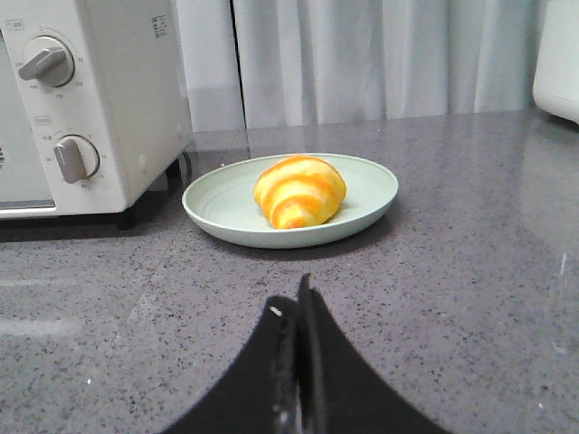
Operator: Say which is more distant from the camera: point (97, 245) or point (522, 111).
Robot: Point (522, 111) sits farther back.
Operator: Which is the far one, point (380, 184) or point (185, 277)?
Robot: I'd go with point (380, 184).
Operator: I'd like the distance from the camera to point (277, 301).
Robot: Looks like 0.109m.
Operator: Compute the depth of point (336, 320) in camera coordinates.
Robot: Roughly 0.270m from the viewpoint.
